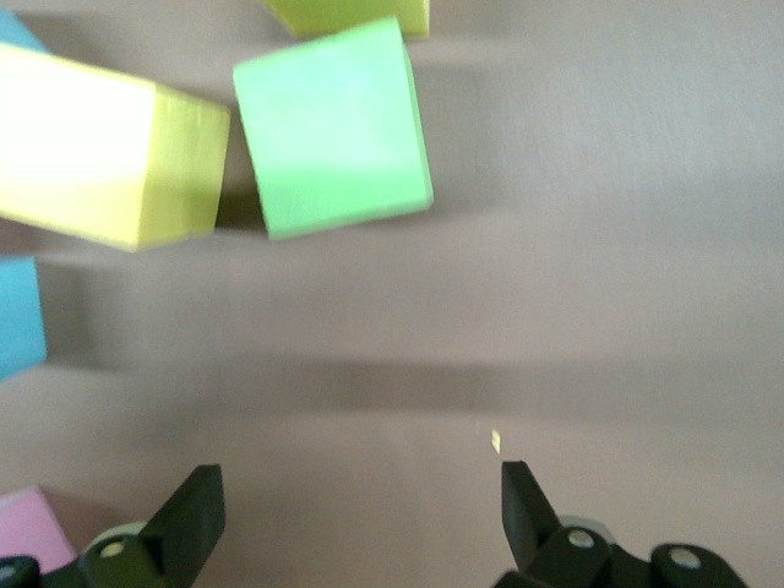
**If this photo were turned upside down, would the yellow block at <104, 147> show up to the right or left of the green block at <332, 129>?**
Right

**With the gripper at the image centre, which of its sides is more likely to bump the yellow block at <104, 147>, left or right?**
Left

